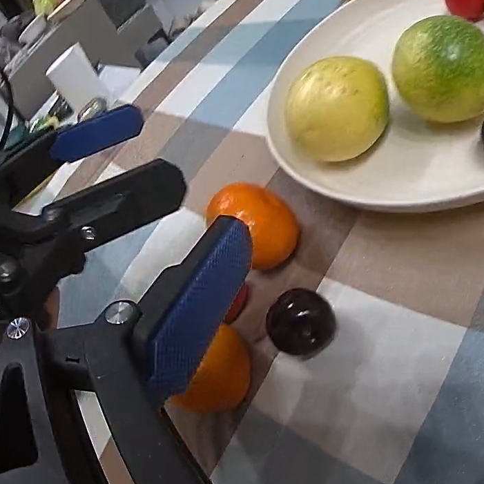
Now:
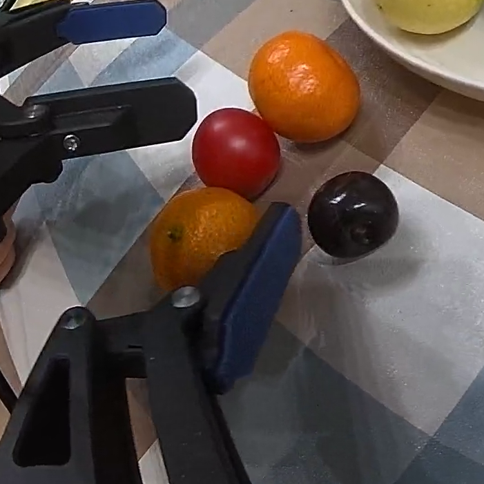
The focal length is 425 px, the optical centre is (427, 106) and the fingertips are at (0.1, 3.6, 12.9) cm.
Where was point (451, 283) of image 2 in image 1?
[388, 363]
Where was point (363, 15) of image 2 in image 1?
[287, 159]
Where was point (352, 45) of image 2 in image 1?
[287, 184]
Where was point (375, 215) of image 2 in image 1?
[315, 319]
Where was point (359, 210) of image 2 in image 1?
[303, 316]
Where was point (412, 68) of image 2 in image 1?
[330, 196]
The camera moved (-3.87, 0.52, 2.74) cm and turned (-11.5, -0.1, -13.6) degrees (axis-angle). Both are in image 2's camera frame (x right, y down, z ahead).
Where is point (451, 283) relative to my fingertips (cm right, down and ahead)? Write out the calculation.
In image 1: (388, 363)
Lens distortion: too large to triangulate
Estimated depth ≈ 11.8 cm
Right of the camera ≈ 0.7 cm
Down from the camera ≈ 5.2 cm
From the fingertips = (right, down, depth) − fingertips = (0.7, 5.2, 11.8) − (0.1, 3.6, 12.9) = (0.6, 1.6, -1.1) cm
Between the fingers? maybe
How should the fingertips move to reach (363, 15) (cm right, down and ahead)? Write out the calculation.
In image 1: (287, 159)
Lens distortion: small
With the camera's turn undone = (287, 159) rotated by (11.5, 0.1, 13.6) degrees = (289, 40)
Parallax in x = 289 − 363 = -74 px
Pixels from centre = 289 − 427 = -138 px
Depth = (focal length × move right − pixels from centre × move ahead) / parallax = (425 × (-3.87) − (-138) × 2.74) / (-74) = (-1644.75 − (-378.12)) / (-74) = -1266.63 / (-74) = 17.1 cm
Right of the camera = (x − centre x) × depth / focal length = (363 − 427) × 17.1 / 425 = -2.6 cm
Down from the camera = (y − centre y) × depth / focal length = (15 − 106) × 17.1 / 425 = -3.7 cm
From the fingertips = (right, down, depth) − fingertips = (-2.6, -3.7, 17.1) − (0.1, 3.6, 12.9) = (-2.7, -7.3, 4.2) cm
Between the fingers? no
